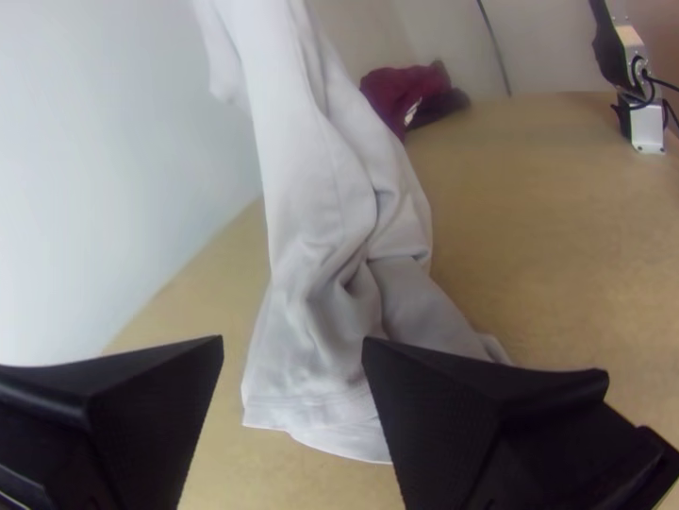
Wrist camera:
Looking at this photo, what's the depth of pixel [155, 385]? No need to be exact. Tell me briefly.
Around 0.06 metres.

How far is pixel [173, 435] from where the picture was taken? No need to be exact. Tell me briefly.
Roughly 0.06 metres from the viewpoint.

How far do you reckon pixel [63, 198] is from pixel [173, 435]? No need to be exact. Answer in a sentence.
It comes to 0.55 metres.

